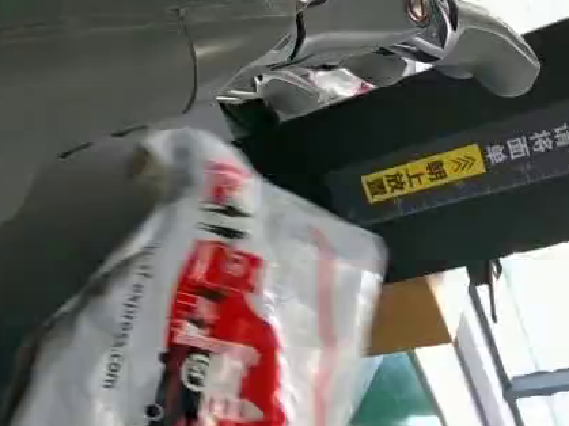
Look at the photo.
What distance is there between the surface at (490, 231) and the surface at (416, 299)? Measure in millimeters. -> Roughly 244 mm in a straight line.
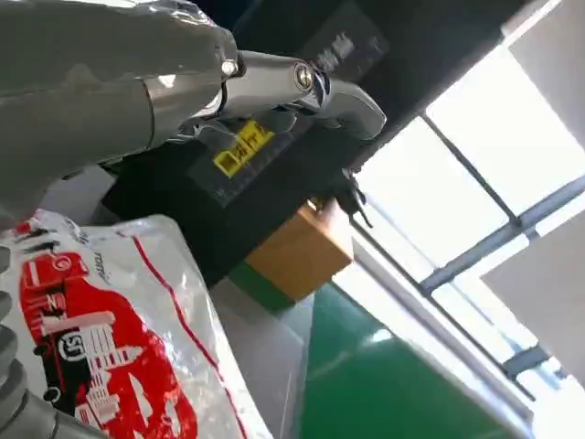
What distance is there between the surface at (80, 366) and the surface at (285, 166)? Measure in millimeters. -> Roughly 238 mm in a straight line.
